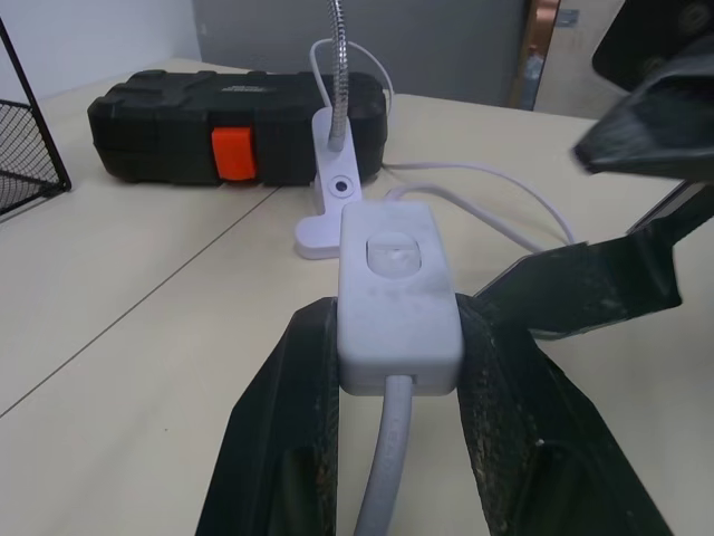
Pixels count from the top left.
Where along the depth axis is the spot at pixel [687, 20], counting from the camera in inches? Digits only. 4.9
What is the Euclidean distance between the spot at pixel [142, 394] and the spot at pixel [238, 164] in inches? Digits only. 8.2
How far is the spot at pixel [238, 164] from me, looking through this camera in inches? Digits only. 14.2
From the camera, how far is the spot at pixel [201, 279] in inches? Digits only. 11.2
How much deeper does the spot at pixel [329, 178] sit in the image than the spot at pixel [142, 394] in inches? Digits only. 4.1
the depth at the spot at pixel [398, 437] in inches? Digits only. 3.0
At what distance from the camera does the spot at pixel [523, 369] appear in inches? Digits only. 2.6
